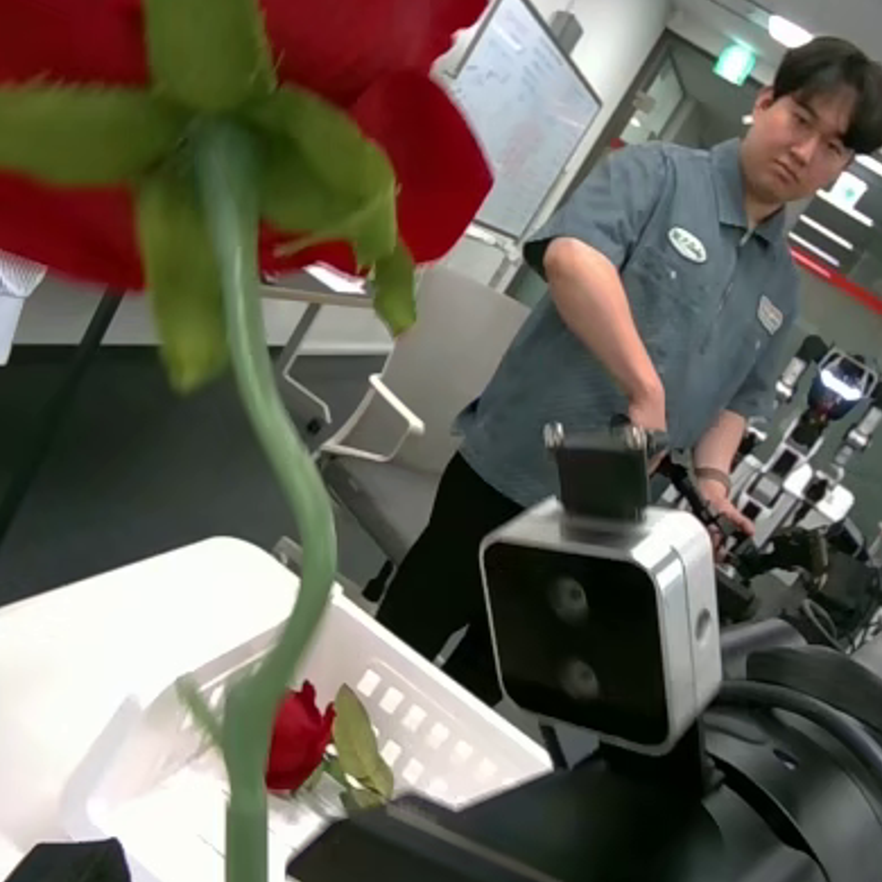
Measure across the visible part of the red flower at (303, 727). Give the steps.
True size ≈ 8.1 cm
Edges: (290, 793), (312, 686)
Size in pixels = sqrt((312 - 290)^2 + (793 - 686)^2) = 109 px
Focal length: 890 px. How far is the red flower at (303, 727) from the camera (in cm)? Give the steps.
Distance = focal length * true size / size in pixels = 890 * 8.1 / 109 = 66.1 cm
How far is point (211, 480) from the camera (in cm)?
264.8
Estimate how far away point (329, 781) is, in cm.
71.4
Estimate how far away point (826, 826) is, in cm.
20.6
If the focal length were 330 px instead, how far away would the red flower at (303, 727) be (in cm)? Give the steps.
Distance = focal length * true size / size in pixels = 330 * 8.1 / 109 = 24.5 cm
